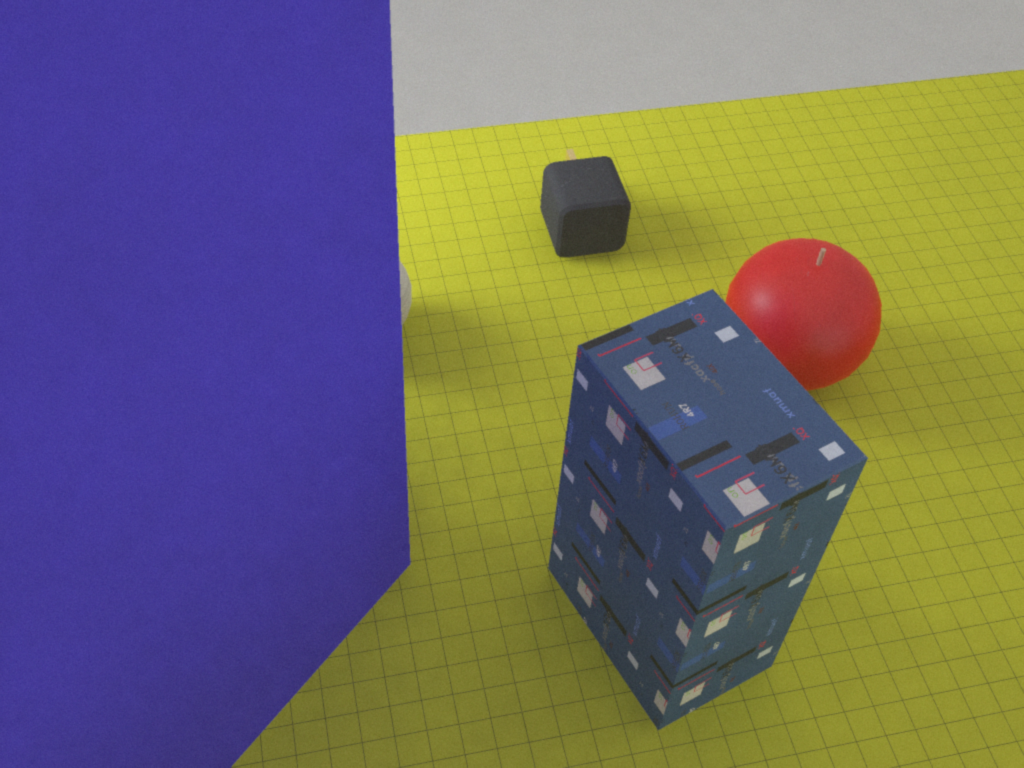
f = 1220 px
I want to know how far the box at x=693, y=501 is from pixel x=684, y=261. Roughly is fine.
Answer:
~322 mm.
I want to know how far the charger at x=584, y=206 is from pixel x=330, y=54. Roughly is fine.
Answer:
~365 mm.
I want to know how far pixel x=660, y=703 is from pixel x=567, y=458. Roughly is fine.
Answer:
~113 mm.
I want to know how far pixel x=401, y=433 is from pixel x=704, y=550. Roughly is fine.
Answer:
~138 mm.
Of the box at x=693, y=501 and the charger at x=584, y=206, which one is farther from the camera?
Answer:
The charger.
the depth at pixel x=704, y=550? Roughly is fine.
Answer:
~428 mm.
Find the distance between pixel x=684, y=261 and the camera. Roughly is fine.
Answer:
~720 mm.
